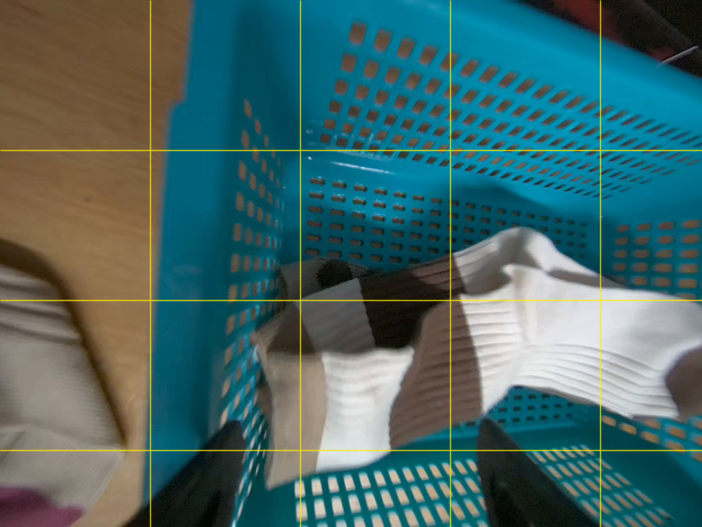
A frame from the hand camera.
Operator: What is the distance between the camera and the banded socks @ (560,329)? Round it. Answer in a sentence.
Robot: It's 18 centimeters away.
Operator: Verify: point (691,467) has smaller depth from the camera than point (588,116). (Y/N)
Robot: N
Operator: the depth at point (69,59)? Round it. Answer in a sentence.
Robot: Its depth is about 16 centimeters.
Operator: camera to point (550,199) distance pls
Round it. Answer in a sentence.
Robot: The depth is 24 centimeters.
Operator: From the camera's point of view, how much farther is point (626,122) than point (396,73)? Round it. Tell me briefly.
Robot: Approximately 2 centimeters.
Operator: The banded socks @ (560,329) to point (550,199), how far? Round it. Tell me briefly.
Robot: About 11 centimeters, straight-line.
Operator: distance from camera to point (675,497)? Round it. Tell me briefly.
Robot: About 21 centimeters from the camera.
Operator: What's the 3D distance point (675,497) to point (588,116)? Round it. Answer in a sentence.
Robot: I get 26 centimeters.
